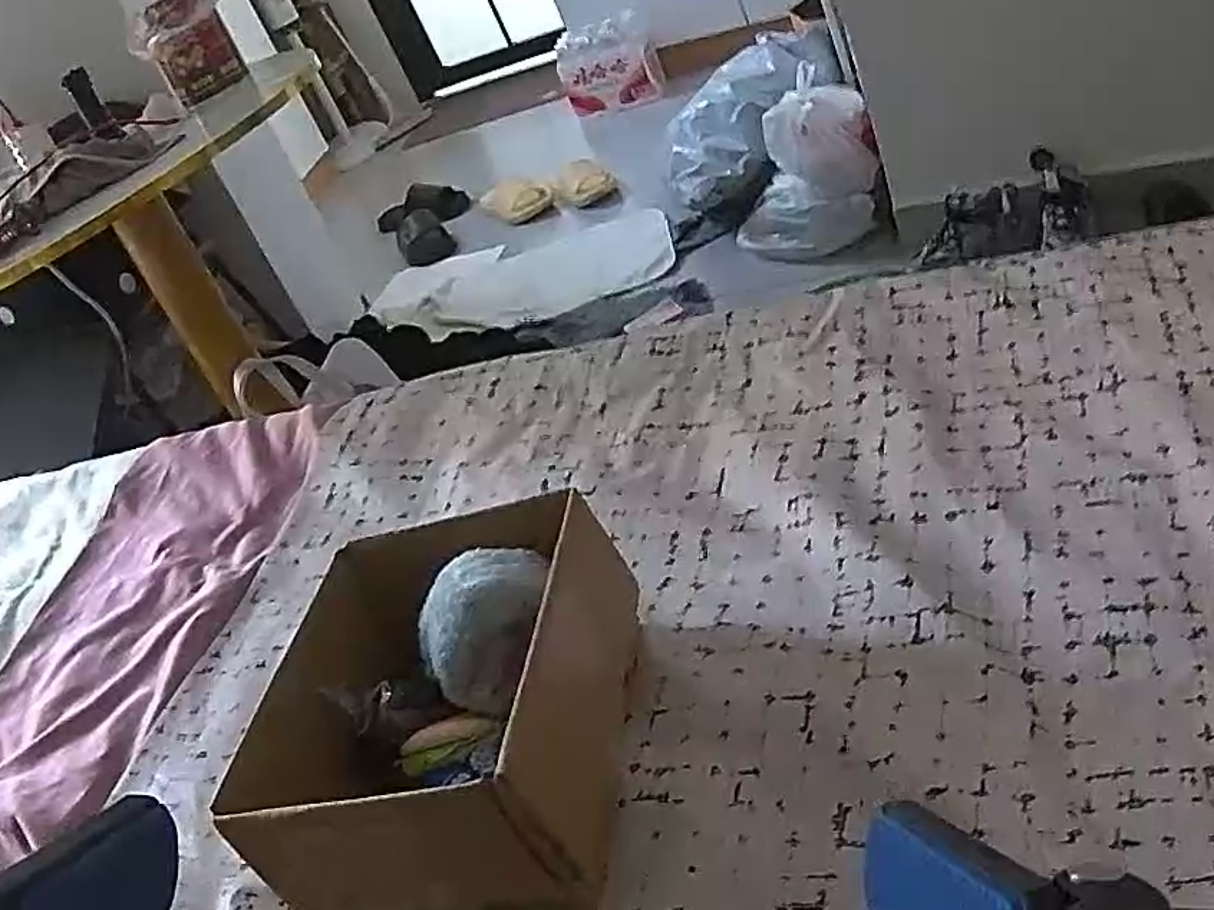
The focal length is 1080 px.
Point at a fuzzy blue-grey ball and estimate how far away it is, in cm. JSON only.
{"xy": [482, 607], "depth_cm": 53.9}
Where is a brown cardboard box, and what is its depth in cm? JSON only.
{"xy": [355, 854], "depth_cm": 46.2}
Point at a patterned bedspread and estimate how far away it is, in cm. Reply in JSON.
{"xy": [1184, 550], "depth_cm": 49.0}
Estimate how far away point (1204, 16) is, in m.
1.259
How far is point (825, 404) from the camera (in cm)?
70.3
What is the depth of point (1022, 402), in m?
0.621
